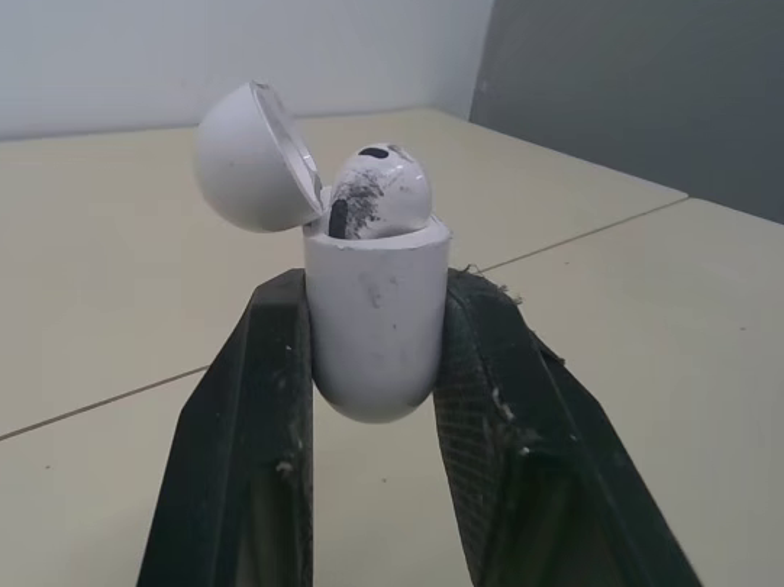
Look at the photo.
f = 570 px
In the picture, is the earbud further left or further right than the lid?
right
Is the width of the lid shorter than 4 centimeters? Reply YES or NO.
YES
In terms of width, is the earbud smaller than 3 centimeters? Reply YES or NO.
YES
